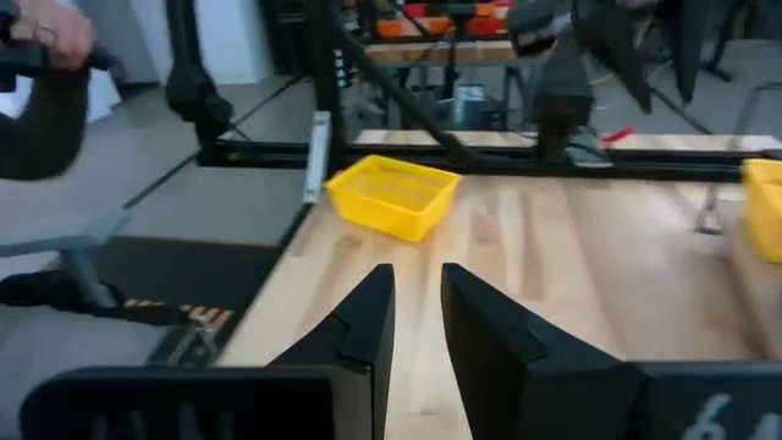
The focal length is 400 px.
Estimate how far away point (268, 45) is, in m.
4.03
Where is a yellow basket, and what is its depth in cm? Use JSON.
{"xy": [379, 188], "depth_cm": 61.3}
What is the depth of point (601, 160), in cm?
61.9
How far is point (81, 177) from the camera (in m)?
2.52
